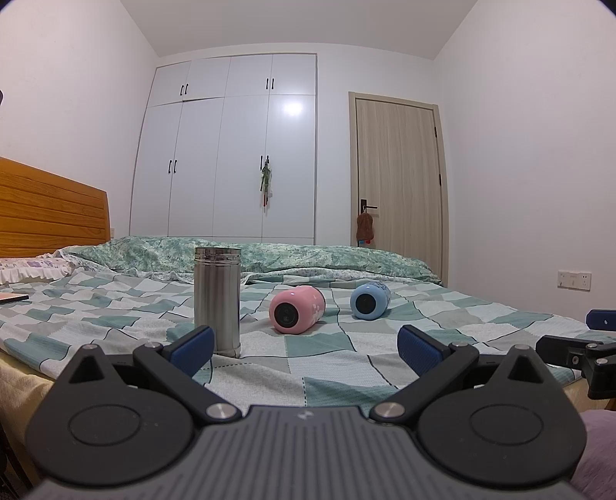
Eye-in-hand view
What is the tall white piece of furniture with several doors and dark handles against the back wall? A wardrobe.
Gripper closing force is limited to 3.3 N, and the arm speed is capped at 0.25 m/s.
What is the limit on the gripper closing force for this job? The gripper closing force is limited to 3.3 N.
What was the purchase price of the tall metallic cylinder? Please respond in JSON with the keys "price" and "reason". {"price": null, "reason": "The price cannot be determined from the photo."}
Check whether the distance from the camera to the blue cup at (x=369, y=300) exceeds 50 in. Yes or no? no
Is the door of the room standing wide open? No, it is closed.
